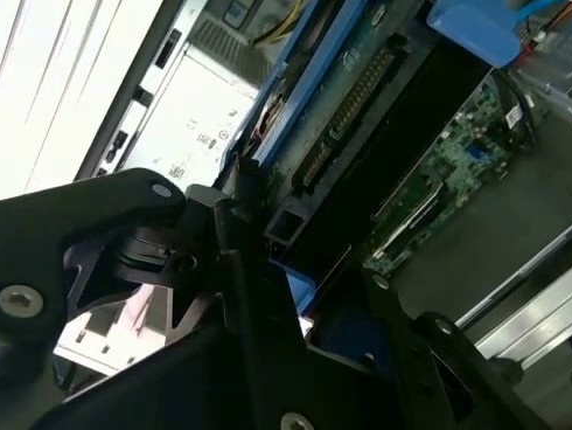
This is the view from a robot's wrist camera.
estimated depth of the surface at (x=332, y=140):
11.8 cm
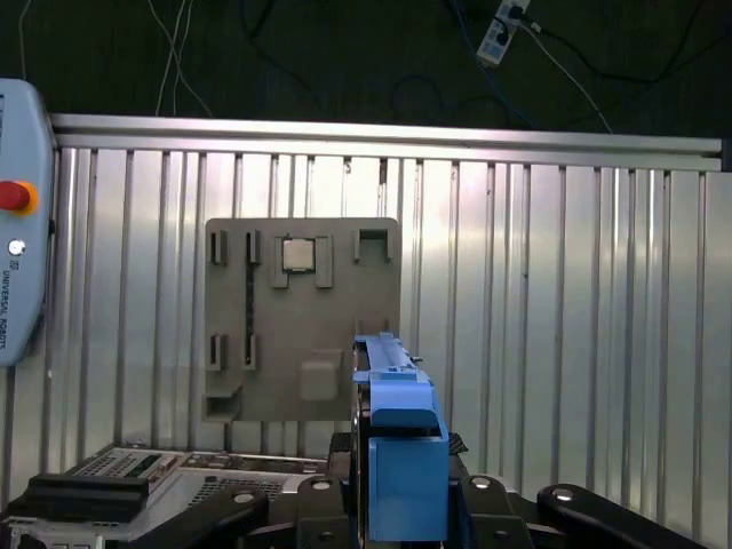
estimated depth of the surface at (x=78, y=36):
135.1 cm
